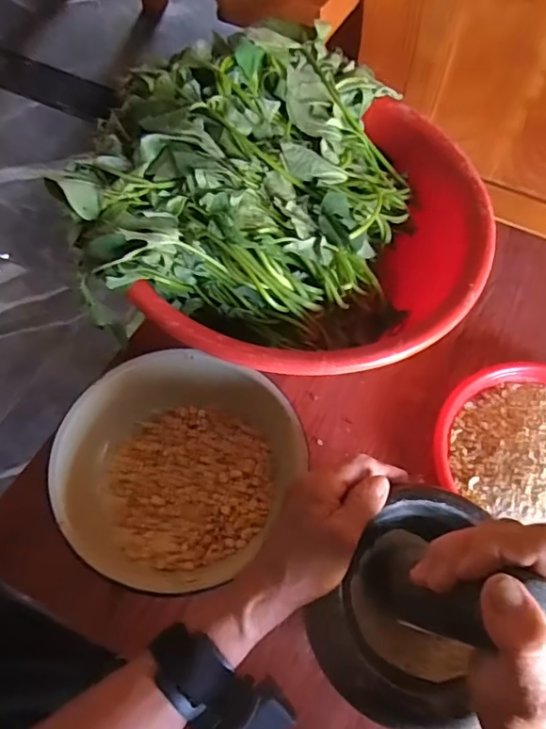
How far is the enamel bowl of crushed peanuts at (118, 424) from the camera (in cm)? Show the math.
Edges: (47, 468), (306, 468)
True size ≈ 20.8 cm
Apparent size = 306 - 47 = 259 px
Focal length ≈ 550 px
Distance = focal length * true size / apparent size = 550 * 20.8 / 259 = 44.2 cm
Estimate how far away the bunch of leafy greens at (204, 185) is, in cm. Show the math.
Edges: (46, 183), (407, 183)
True size ≈ 33.8 cm
Apparent size = 407 - 46 = 361 px
Distance = focal length * true size / apparent size = 550 * 33.8 / 361 = 51.5 cm
